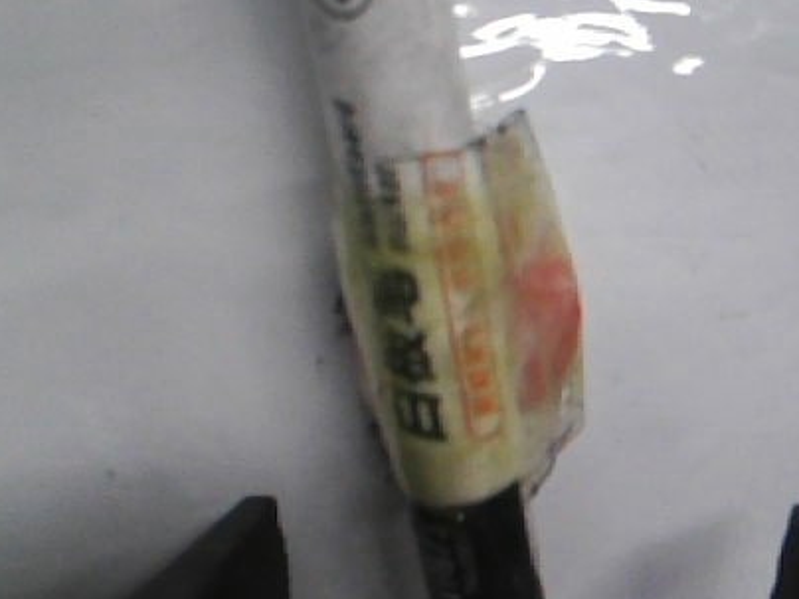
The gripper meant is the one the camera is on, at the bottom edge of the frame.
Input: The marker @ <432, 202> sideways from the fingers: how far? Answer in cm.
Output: left 1.0
